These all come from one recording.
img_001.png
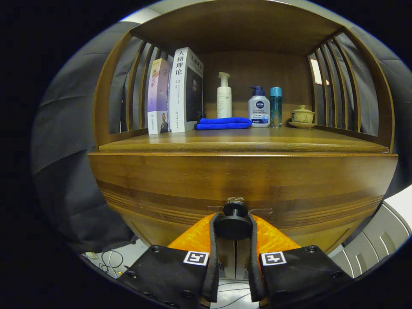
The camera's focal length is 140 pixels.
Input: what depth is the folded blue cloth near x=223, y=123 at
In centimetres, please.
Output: From the look of it, the folded blue cloth near x=223, y=123 is 32.6 cm from the camera.
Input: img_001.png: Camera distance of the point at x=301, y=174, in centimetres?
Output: The point at x=301, y=174 sits 12.7 cm from the camera.
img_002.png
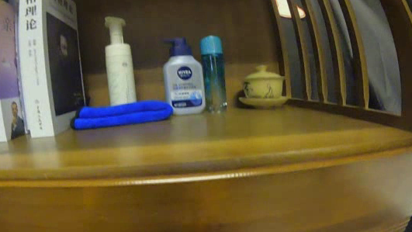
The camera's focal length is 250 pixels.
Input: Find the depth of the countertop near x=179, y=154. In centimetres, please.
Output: The distance between the camera and the countertop near x=179, y=154 comes out to 17.3 cm.
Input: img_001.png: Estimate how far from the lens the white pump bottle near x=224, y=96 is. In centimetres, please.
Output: The z-distance from the camera to the white pump bottle near x=224, y=96 is 36.1 cm.
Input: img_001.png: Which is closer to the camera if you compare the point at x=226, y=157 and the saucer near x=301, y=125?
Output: Between the point at x=226, y=157 and the saucer near x=301, y=125, the lens is nearest to the point at x=226, y=157.
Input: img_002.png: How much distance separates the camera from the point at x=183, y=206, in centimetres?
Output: The distance between the camera and the point at x=183, y=206 comes out to 14.4 cm.
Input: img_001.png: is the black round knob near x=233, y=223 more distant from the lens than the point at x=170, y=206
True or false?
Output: false
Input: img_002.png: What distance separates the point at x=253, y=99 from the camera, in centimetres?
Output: The estimated depth of the point at x=253, y=99 from the camera is 43.5 cm.
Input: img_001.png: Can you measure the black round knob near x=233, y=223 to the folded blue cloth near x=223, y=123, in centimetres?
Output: A string stretched from the black round knob near x=233, y=223 to the folded blue cloth near x=223, y=123 would measure 26.6 cm.
